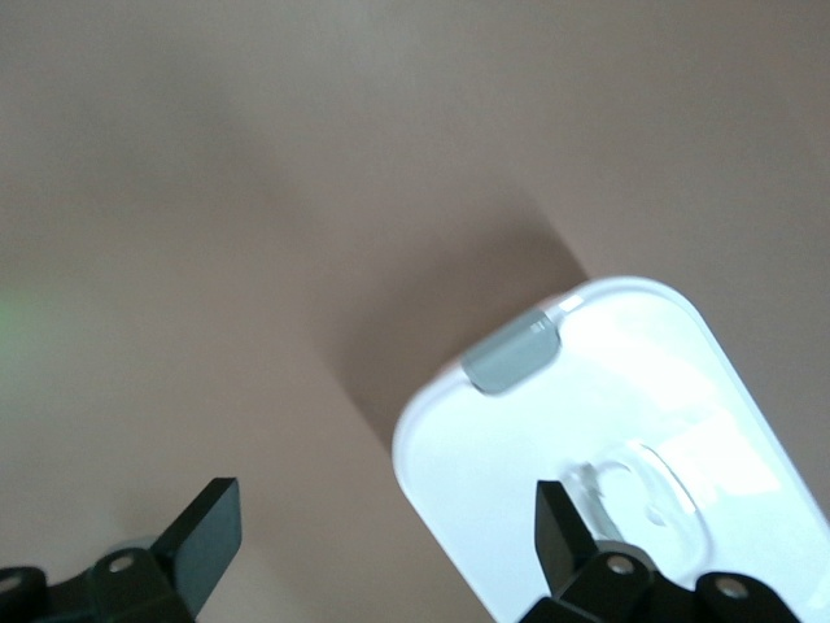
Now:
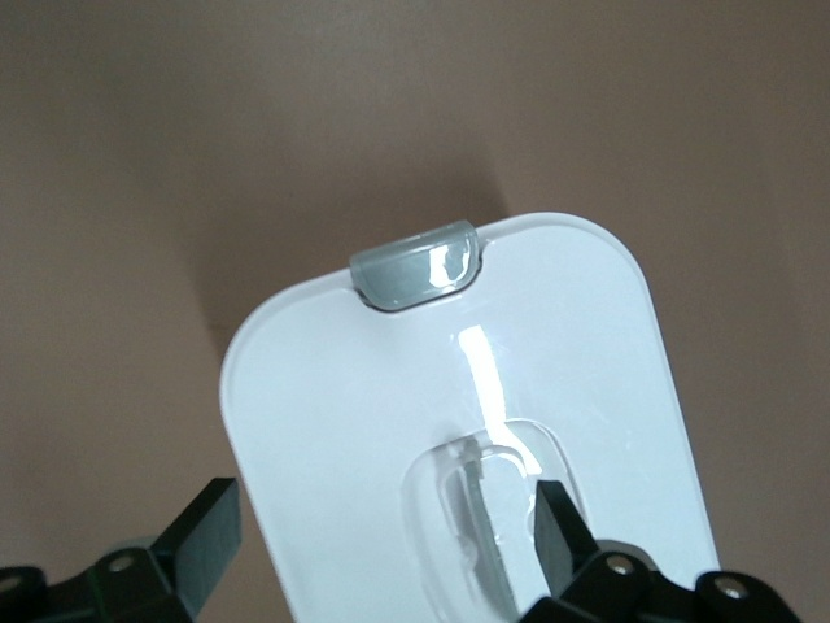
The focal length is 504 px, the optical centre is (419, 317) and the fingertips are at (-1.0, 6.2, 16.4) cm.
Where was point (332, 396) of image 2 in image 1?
[476, 461]
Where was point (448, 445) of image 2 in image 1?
[569, 472]
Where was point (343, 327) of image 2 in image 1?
[471, 412]
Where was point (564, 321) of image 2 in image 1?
[637, 361]
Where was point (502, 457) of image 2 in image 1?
[616, 472]
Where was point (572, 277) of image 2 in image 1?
[635, 327]
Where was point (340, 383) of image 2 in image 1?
[479, 451]
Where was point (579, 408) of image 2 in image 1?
[665, 422]
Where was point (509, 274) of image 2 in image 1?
[583, 339]
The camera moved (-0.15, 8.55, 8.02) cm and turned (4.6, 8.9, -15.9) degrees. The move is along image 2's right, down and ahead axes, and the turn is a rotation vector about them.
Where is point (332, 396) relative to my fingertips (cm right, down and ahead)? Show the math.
In image 1: (476, 461)
Lens distortion: small
Corrected for the turn = (476, 461) rotated by (-4.6, -8.9, 15.9) degrees = (350, 505)
Shift in y = 505 - 396 = 109 px
Pixels from centre = 505 - 317 = 188 px
Depth = (focal length * move down - pixels from centre * move ahead) / shift = (504 * 8.55 - 188 * 8.02) / 109 = (4309.2 - 1507.76) / 109 = 2801.44 / 109 = 25.7 cm
Right of the camera = (x - centre x) * depth / focal length = (332 - 419) * 25.7 / 504 = -4.4 cm
Down from the camera = (y - centre y) * depth / focal length = (396 - 317) * 25.7 / 504 = 4.0 cm
From the fingertips = (right, down, depth) - fingertips = (-4.4, 4.0, 25.7) - (-1.0, 6.2, 16.4) = (-3.4, -2.2, 9.3) cm
Would the fingertips close on that exact spot? no
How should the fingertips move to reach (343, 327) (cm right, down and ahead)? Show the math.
In image 1: (471, 412)
Lens distortion: small
Corrected for the turn = (471, 412) rotated by (-4.6, -8.9, 15.9) degrees = (359, 454)
Shift in y = 454 - 327 = 127 px
Pixels from centre = 454 - 317 = 137 px
Depth = (focal length * move down - pixels from centre * move ahead) / shift = (504 * 8.55 - 137 * 8.02) / 127 = (4309.2 - 1098.74) / 127 = 3210.46 / 127 = 25.3 cm
Right of the camera = (x - centre x) * depth / focal length = (343 - 419) * 25.3 / 504 = -3.8 cm
Down from the camera = (y - centre y) * depth / focal length = (327 - 317) * 25.3 / 504 = 0.5 cm
From the fingertips = (right, down, depth) - fingertips = (-3.8, 0.5, 25.3) - (-1.0, 6.2, 16.4) = (-2.8, -5.7, 8.9) cm
Would the fingertips close on that exact spot? no
